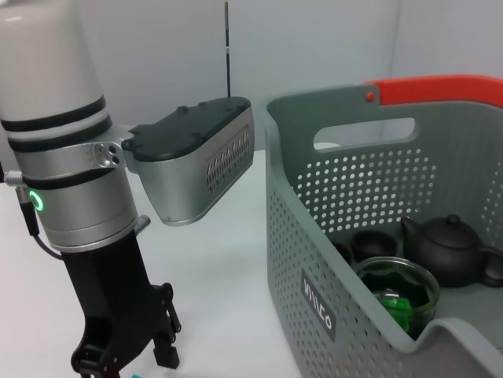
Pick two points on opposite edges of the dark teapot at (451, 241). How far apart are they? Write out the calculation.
Actual size ≈ 7.3 cm
Edges: (451, 215), (451, 287)
Size in pixels = 287 - 215 = 72 px
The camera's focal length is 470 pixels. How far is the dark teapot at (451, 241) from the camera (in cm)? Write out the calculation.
Depth = focal length × actual size / size in pixels = 470 × 7.3 / 72 = 47.7 cm
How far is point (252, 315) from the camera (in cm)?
46.1
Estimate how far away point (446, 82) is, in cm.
47.7
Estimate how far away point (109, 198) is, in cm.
28.6
